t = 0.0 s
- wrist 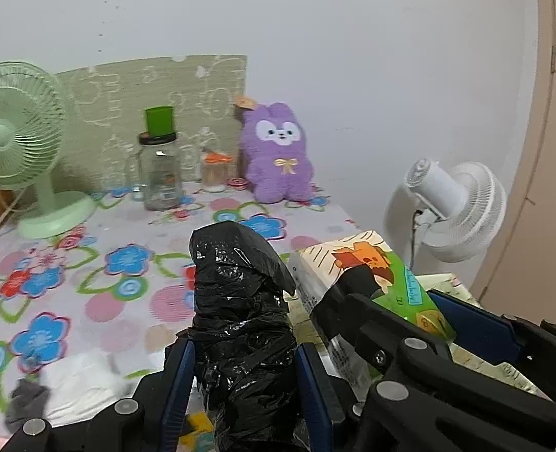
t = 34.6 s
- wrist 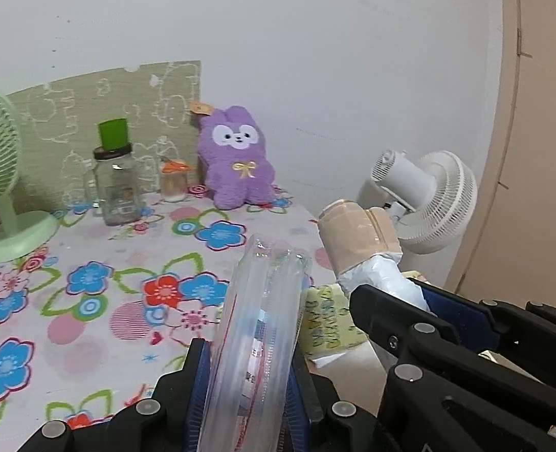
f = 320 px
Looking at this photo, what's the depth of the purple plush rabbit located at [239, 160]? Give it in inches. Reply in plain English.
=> I'd say 22.9 inches.
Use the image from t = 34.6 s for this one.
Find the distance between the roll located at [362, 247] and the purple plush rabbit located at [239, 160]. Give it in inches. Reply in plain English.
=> The distance is about 18.6 inches.
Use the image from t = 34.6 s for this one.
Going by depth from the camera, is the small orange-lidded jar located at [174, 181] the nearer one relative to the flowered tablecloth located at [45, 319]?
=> No
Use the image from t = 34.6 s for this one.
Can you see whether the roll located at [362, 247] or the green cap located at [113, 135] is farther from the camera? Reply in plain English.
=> The green cap.
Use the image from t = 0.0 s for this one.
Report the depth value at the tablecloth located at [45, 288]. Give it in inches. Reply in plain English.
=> I'd estimate 13.5 inches.
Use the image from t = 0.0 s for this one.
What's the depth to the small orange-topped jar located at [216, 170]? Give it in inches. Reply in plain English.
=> Maybe 23.7 inches.
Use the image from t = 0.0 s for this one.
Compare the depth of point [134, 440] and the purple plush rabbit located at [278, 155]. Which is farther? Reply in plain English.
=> The purple plush rabbit located at [278, 155] is deeper.
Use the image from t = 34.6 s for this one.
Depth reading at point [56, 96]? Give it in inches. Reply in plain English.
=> 18.9 inches.
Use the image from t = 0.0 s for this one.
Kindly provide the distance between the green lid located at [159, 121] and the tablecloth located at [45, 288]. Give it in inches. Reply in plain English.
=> Around 12.8 inches, point to point.
